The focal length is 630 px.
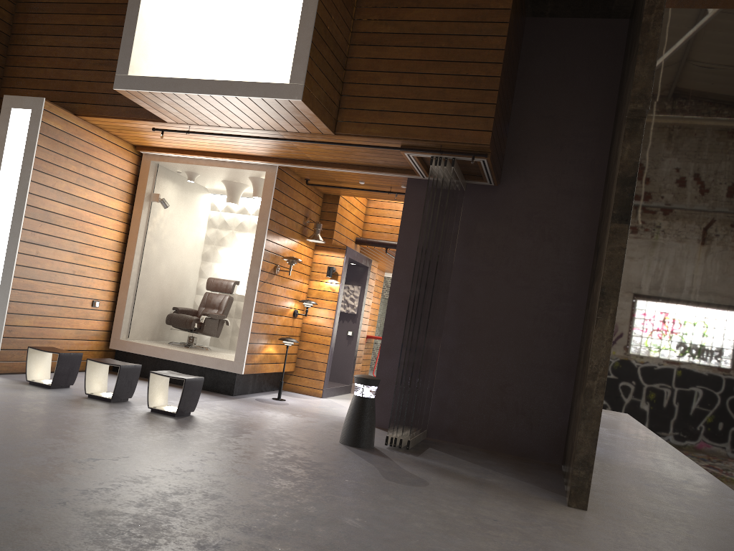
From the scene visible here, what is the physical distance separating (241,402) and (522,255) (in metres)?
3.82

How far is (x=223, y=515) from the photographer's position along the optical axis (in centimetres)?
356

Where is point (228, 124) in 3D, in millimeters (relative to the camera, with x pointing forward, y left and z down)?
(6786, 1483, -1952)

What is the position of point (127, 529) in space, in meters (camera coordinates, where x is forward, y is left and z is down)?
(3.13, 1.18, 1.09)

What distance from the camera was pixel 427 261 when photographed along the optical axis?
258 inches

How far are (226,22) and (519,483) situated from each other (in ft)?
20.4

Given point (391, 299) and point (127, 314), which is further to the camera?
point (127, 314)

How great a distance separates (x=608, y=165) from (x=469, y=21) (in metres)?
2.18

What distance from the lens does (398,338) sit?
7637 mm

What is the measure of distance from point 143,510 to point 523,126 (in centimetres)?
595

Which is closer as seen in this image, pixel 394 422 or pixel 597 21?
pixel 394 422

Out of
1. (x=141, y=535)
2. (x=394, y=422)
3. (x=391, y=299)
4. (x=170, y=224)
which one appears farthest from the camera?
(x=170, y=224)

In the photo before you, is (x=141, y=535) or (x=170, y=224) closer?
(x=141, y=535)

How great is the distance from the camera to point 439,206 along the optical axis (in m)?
6.44

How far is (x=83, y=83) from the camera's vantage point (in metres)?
7.45

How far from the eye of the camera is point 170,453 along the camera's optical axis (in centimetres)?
476

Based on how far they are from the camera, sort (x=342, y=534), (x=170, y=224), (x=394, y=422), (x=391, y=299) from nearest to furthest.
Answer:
(x=342, y=534) → (x=394, y=422) → (x=391, y=299) → (x=170, y=224)

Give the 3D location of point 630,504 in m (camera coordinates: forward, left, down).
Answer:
(5.57, -2.31, 1.73)

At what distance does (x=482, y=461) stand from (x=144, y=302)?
5.22 m

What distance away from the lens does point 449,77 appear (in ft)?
20.5

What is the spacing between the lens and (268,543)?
3241mm

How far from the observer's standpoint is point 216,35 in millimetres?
7502

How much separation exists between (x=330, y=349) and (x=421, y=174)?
3314 millimetres
